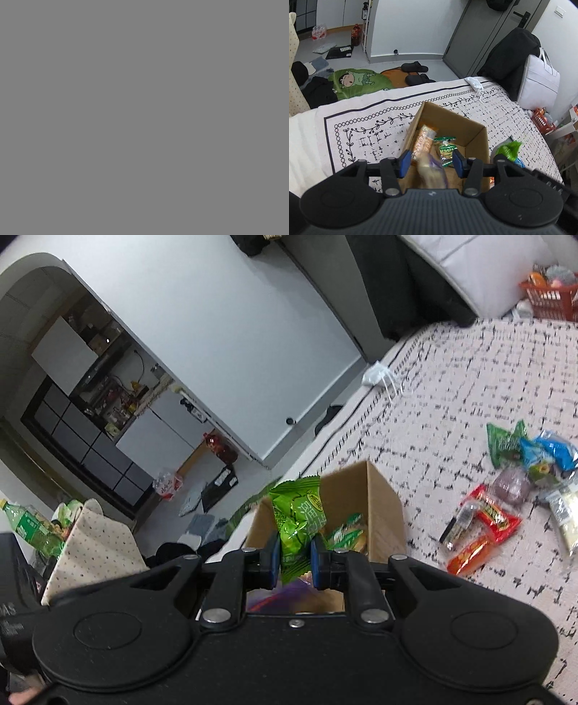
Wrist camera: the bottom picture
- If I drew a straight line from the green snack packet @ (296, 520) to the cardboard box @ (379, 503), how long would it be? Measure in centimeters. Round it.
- They're about 13 cm apart.
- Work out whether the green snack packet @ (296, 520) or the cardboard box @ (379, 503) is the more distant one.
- That's the cardboard box.
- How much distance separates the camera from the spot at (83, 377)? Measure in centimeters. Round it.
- Maybe 196 cm.
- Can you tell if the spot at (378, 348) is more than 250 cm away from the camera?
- No.
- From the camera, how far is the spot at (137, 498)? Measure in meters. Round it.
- 2.91 m.
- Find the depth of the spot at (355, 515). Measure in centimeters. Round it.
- Approximately 32 cm.
